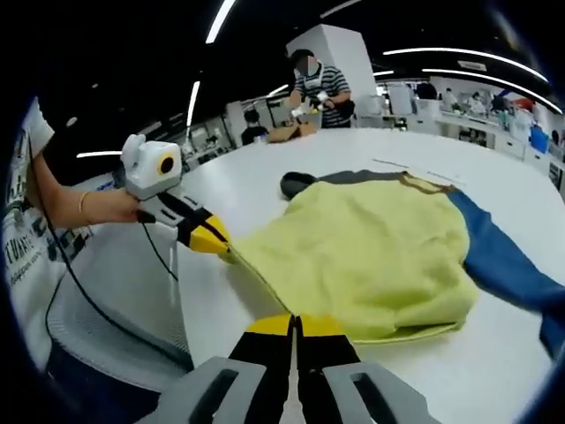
Q1. Tell me the distance from the viewpoint to the surface at (x=317, y=234). A rough figure will do. Answer in a sentence.
A1. The camera sees the surface at (x=317, y=234) at a depth of 261 mm.

Q2. So how far away from us is the surface at (x=371, y=188) in this picture? A rough figure will do. Answer in a sentence.
A2. The camera sees the surface at (x=371, y=188) at a depth of 344 mm.

Q3. So which is further, the surface at (x=169, y=202) or the surface at (x=335, y=94)? Answer in a sentence.
A3. Between the surface at (x=169, y=202) and the surface at (x=335, y=94), the one lying at greater depth is the surface at (x=335, y=94).

Q4. Please estimate how far the surface at (x=169, y=202) lies from the surface at (x=317, y=234). A rough figure will do. Answer in a sentence.
A4. The real-world distance between the surface at (x=169, y=202) and the surface at (x=317, y=234) is approximately 214 mm.

